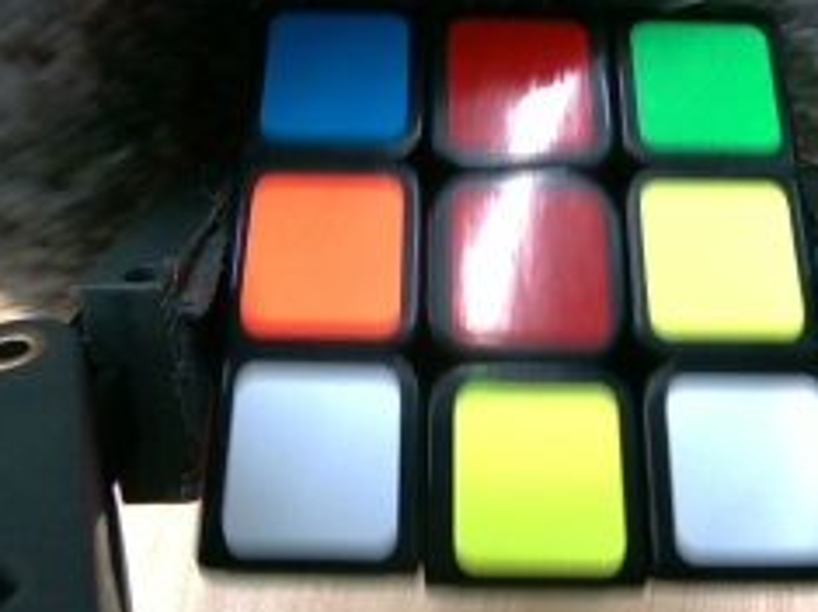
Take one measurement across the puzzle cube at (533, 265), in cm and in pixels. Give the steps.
Real span: about 6.2 cm
Endpoints: (530, 583), (537, 20)
Span in the image = sqrt((537 - 530)^2 + (583 - 20)^2) = 563 px
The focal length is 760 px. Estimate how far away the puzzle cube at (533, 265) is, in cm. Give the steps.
Distance = focal length * real span / span in the image = 760 * 6.2 / 563 = 8.4 cm
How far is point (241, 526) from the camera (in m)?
0.07
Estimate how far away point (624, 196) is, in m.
0.08
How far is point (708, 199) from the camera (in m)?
0.08
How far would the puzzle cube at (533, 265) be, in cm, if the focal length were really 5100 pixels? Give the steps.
Distance = focal length * real span / span in the image = 5100 * 6.2 / 563 = 56.2 cm
